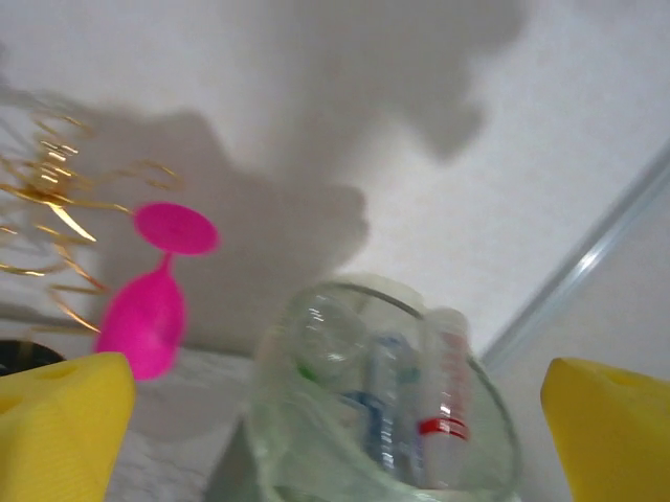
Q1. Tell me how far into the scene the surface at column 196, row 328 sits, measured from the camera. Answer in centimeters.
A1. About 67.1 centimeters

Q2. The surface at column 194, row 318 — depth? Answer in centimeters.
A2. About 65.8 centimeters

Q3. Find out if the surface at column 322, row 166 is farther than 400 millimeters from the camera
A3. Yes

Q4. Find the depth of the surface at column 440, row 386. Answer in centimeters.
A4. About 40.3 centimeters

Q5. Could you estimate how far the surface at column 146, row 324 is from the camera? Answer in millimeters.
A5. About 389 millimeters

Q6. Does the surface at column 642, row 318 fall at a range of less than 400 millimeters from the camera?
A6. No

